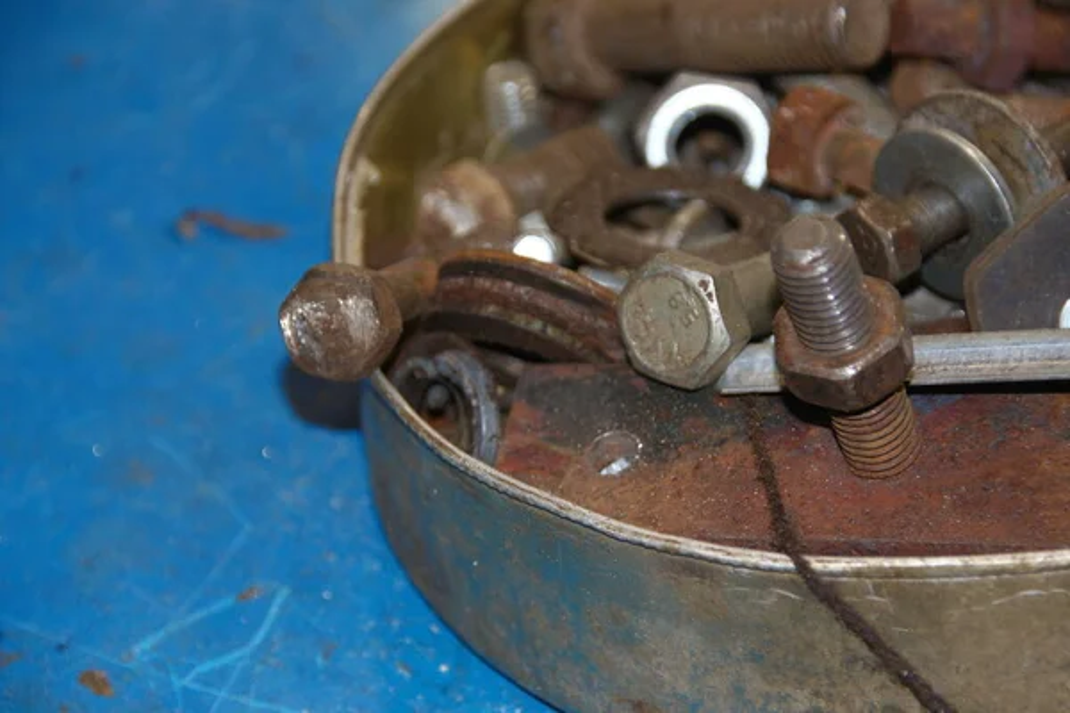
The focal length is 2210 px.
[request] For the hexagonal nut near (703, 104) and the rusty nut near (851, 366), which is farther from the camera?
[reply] hexagonal nut
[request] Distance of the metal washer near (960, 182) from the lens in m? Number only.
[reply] 0.317
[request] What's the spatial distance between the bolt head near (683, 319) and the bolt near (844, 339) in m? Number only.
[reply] 0.032
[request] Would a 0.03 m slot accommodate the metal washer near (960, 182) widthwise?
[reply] yes
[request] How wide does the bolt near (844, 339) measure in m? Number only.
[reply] 0.016
